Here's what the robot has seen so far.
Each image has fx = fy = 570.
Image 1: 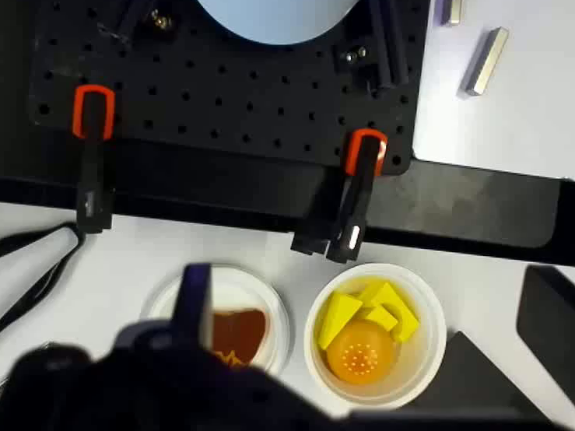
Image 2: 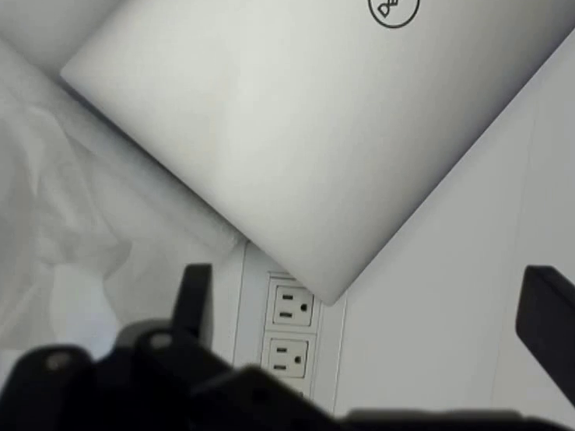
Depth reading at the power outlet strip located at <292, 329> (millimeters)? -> 392 mm
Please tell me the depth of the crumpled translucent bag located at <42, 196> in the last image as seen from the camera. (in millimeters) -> 335 mm
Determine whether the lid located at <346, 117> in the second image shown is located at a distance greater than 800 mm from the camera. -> No
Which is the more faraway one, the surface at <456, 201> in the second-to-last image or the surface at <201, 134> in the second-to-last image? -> The surface at <456, 201> in the second-to-last image
